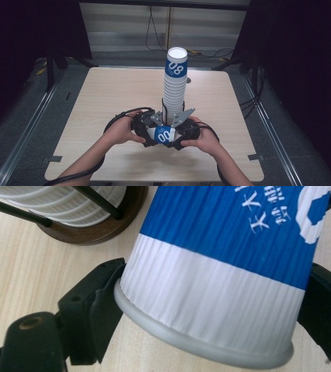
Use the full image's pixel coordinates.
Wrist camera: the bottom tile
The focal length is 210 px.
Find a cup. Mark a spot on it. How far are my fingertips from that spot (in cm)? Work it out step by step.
Where the fingertips would meet: at (203, 270), depth ≈ 11.4 cm
Cup: at (231, 260), depth ≈ 5.1 cm
Ahead = object depth - fingertip depth = 5.1 - 11.4 = -6.3 cm
Right of the fingertips ≈ 0.1 cm
Down from the fingertips ≈ -0.6 cm
Straight-line distance = √(ahead² + right² + down²) = √((-6.3)² + 0.1² + (-0.6)²) = 6.3 cm
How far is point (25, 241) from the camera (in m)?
0.192
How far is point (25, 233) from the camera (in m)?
0.193
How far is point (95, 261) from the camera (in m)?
0.185
